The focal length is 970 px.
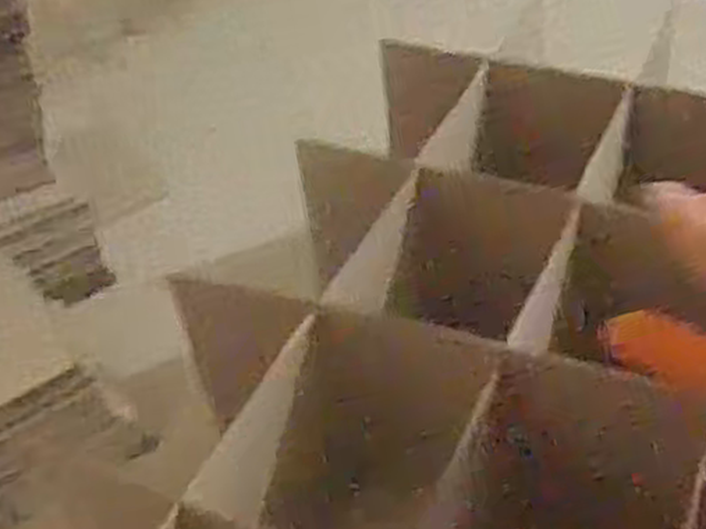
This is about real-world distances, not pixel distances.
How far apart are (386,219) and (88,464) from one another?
8.98 inches

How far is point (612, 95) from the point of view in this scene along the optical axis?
0.573 m

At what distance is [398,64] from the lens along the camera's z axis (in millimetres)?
633

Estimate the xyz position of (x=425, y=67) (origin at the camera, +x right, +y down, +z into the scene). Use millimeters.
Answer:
(48, -126, 627)

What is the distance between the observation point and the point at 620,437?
410 mm

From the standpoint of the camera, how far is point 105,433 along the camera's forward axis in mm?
570

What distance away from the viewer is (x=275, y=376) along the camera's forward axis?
1.417ft

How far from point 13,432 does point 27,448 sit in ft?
0.041

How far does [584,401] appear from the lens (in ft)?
1.368

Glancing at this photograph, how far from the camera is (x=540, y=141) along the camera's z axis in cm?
58.1

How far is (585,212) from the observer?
49.6cm

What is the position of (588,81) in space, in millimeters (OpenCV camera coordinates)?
(143, -110, 581)

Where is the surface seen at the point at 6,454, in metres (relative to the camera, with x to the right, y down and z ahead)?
(-0.192, 0.107, 0.551)

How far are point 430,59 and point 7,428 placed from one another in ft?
1.106

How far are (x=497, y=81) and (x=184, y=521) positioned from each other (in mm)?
345

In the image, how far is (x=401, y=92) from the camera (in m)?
0.643
